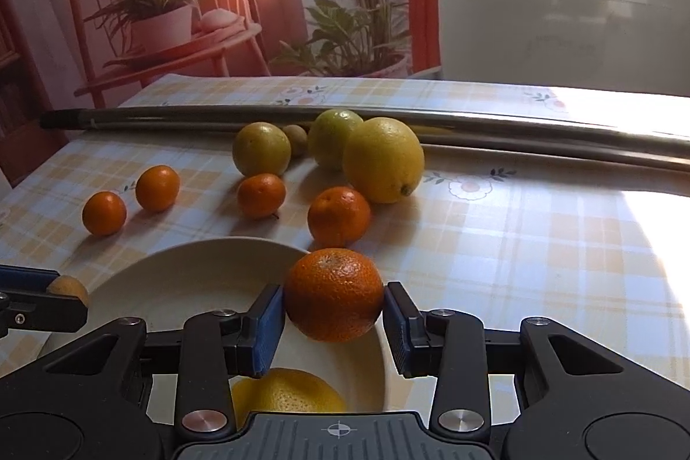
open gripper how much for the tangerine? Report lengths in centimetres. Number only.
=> 3.0
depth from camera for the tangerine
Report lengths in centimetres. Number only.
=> 12.7
